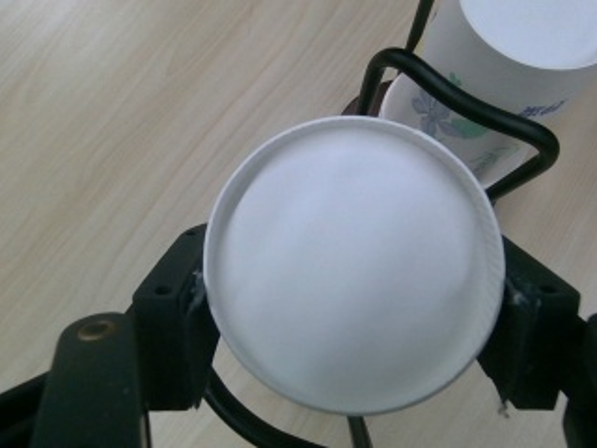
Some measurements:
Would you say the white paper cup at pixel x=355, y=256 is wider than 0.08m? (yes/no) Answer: No.
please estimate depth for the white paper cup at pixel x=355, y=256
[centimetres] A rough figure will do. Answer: 8cm.
